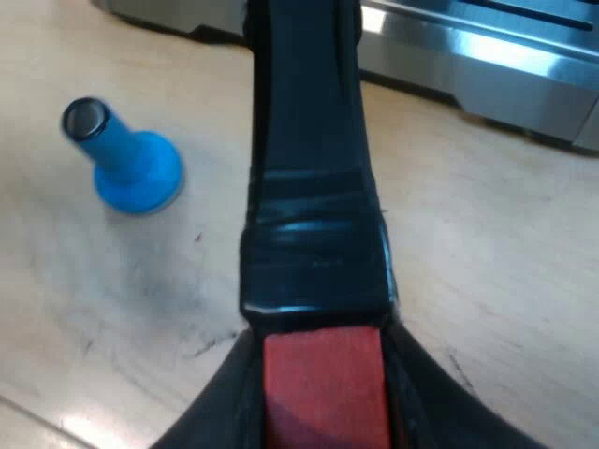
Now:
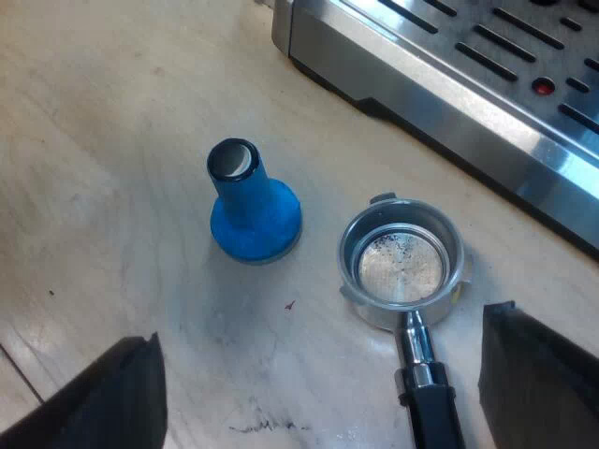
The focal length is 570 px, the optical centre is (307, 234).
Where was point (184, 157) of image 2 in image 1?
[50, 142]
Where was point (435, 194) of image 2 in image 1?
hidden
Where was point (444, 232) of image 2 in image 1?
hidden
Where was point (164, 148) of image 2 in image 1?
[27, 140]
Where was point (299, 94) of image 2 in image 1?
[137, 46]
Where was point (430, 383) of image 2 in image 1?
hidden
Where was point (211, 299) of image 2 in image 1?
[125, 258]
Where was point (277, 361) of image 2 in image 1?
[203, 287]
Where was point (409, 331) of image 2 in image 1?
hidden
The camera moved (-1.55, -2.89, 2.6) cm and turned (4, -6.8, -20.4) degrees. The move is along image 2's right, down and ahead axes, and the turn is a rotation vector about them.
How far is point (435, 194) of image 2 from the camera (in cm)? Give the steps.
Same point in image 1: hidden, so can't triangulate
Estimated depth ≈ 32.3 cm
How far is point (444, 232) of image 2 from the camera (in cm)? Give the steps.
Same point in image 1: hidden, so can't triangulate
Estimated depth ≈ 27.6 cm
